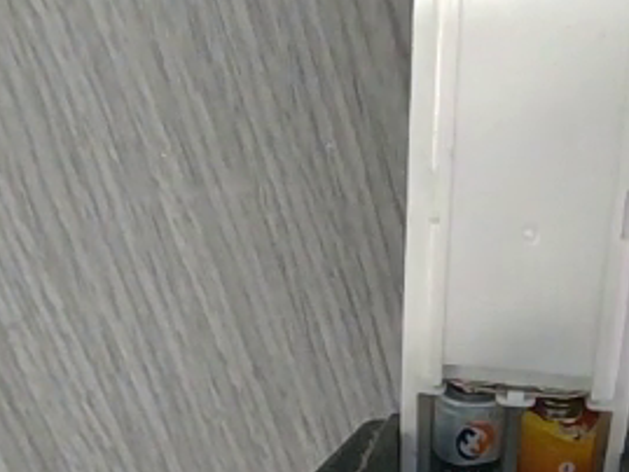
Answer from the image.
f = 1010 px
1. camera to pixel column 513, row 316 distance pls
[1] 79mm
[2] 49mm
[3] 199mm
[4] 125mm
[4] 125mm
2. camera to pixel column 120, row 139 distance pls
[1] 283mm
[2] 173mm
[2] 173mm
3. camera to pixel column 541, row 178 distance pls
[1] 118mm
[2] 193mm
[1] 118mm
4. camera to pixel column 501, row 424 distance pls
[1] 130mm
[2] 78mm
[1] 130mm
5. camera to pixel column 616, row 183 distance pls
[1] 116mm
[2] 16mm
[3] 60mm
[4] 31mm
[1] 116mm
